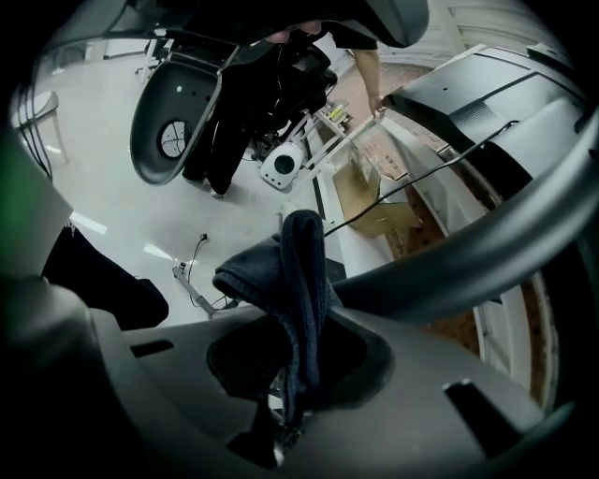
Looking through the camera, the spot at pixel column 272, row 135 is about 180.5 centimeters away.
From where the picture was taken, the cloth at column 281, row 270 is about 8.5 centimeters away.
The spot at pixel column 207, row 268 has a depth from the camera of 69.3 centimeters.
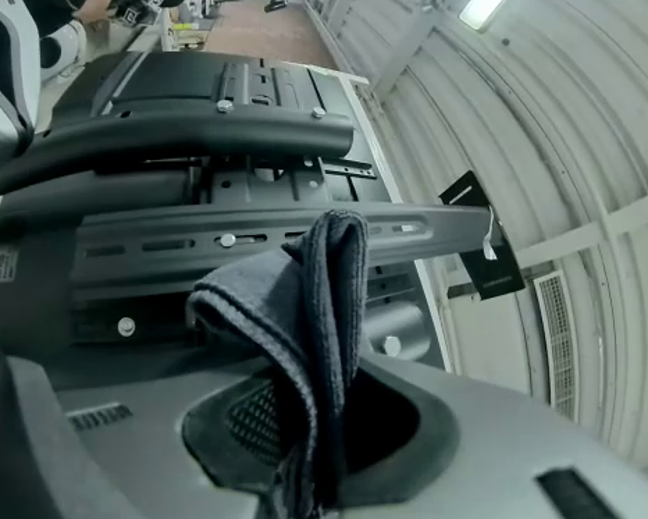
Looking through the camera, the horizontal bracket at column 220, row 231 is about 16.9 centimeters away.
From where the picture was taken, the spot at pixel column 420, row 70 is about 146.8 centimeters away.
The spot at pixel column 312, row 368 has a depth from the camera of 7.8 centimeters.
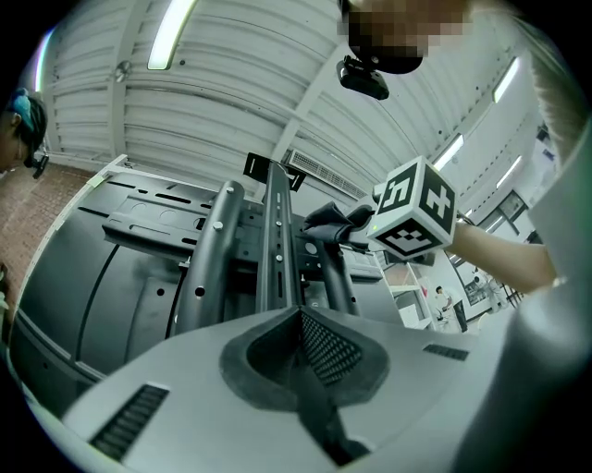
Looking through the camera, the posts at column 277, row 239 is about 28.1 centimeters away.
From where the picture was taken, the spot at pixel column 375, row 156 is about 154.1 centimeters away.
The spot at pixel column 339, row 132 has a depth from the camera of 131.5 centimeters.
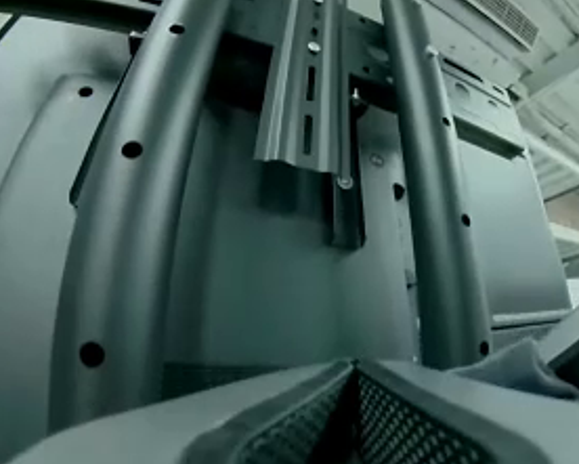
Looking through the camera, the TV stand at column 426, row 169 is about 22.9 centimeters away.
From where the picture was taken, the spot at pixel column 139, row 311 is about 14.3 centimeters away.
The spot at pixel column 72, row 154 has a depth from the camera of 22.6 centimeters.
